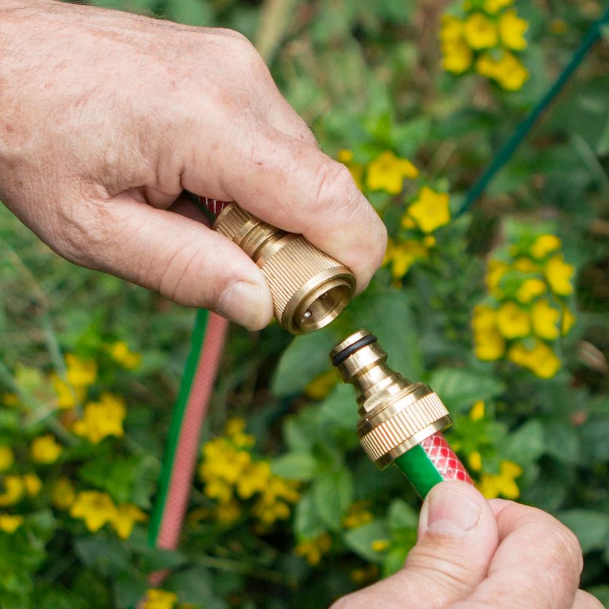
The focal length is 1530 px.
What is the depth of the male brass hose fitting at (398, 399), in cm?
47.4
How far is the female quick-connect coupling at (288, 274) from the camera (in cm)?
48.7
